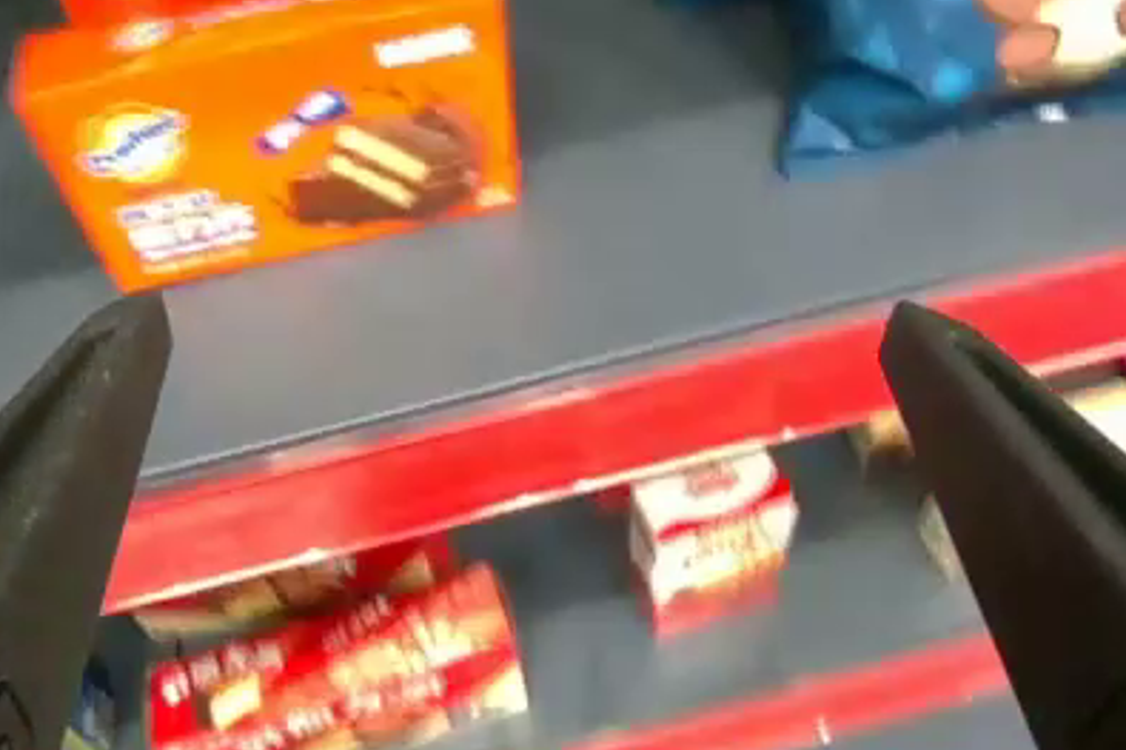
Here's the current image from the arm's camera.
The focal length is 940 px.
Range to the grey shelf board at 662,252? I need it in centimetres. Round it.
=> 40
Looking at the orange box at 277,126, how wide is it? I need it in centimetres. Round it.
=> 11
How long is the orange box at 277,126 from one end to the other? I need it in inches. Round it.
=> 7
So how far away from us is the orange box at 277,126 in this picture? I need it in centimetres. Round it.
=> 38
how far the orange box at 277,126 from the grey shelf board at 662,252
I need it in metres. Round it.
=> 0.17
